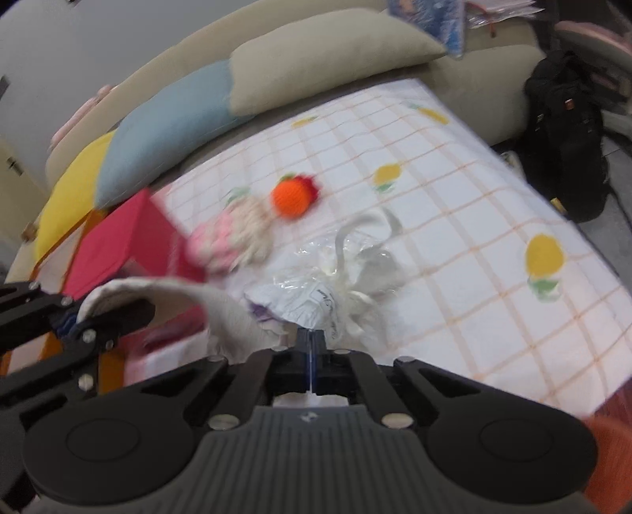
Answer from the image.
> If this image were displayed mirrored, would the part of the red box at <123, 237> show up on the left or right half?
Right
> If someone blew on the red box at <123, 237> from the side facing away from the middle of the photo, which way would it drift in the image, left or right?
Right
